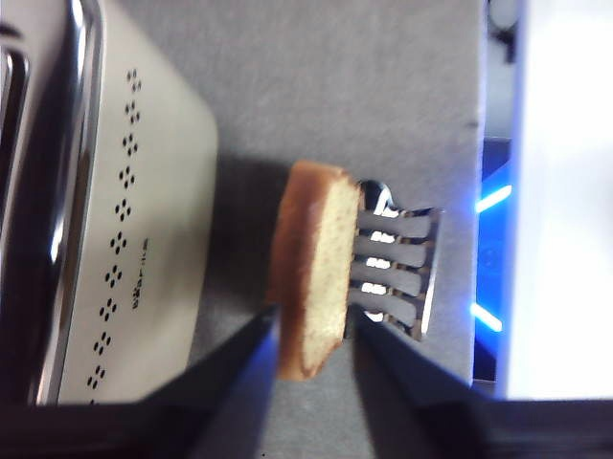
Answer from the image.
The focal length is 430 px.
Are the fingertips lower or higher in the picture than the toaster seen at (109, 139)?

Lower

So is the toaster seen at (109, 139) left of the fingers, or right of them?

Left

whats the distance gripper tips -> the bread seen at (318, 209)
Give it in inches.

2.4 inches

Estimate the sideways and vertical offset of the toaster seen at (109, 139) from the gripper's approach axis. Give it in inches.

Left: 3.0 inches and up: 1.8 inches

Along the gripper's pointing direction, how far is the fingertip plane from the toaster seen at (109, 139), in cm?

5.2 centimeters

